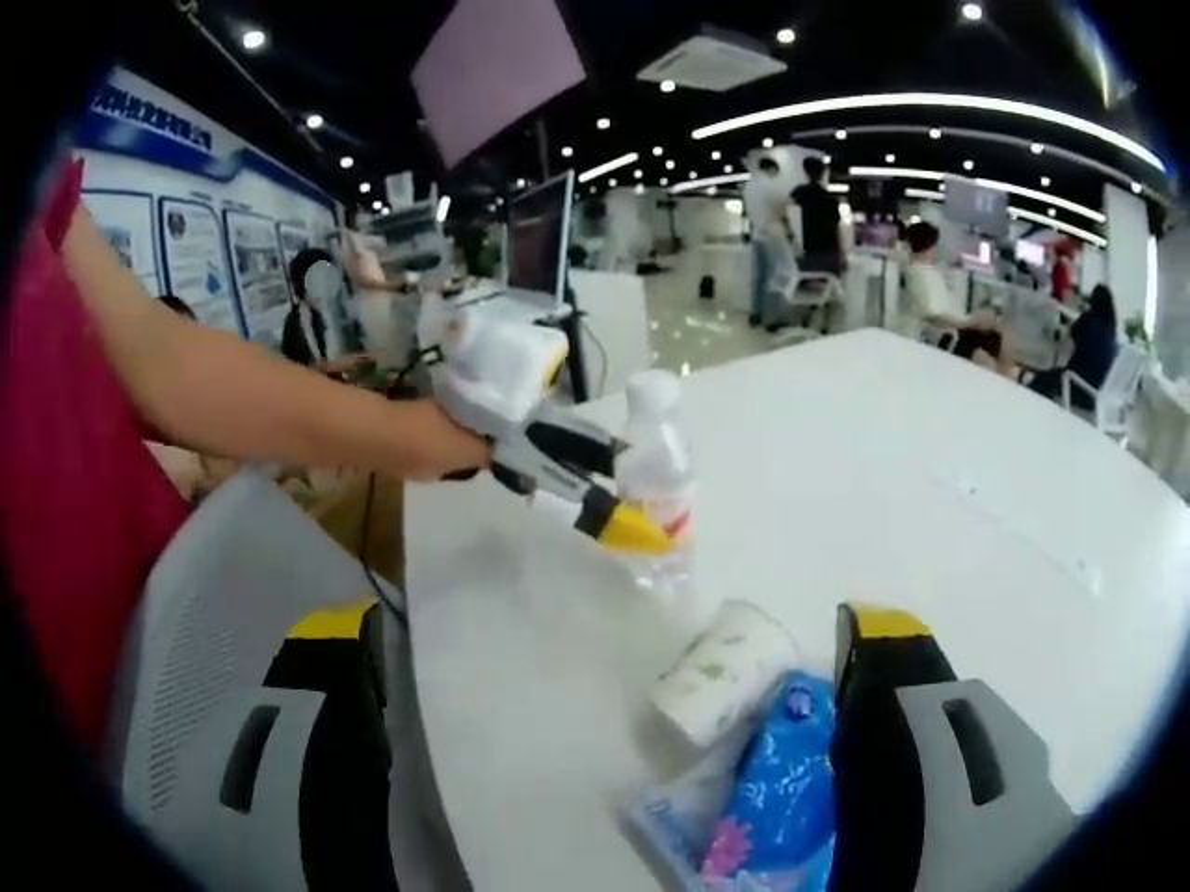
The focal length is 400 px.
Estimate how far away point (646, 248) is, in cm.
478.4
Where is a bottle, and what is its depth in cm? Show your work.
Pixel: (655, 469)
Edge pixels: (618, 485), (693, 477)
Size in the image = √((693 - 618)² + (485 - 477)²) = 75 px
Physical size ≈ 5.0 cm
Depth = focal length × physical size / size in the image = 400 × 5.0 / 75 = 26.7 cm
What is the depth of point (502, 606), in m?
0.307
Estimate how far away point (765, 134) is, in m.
3.655
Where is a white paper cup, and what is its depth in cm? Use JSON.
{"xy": [726, 673], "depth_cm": 17.8}
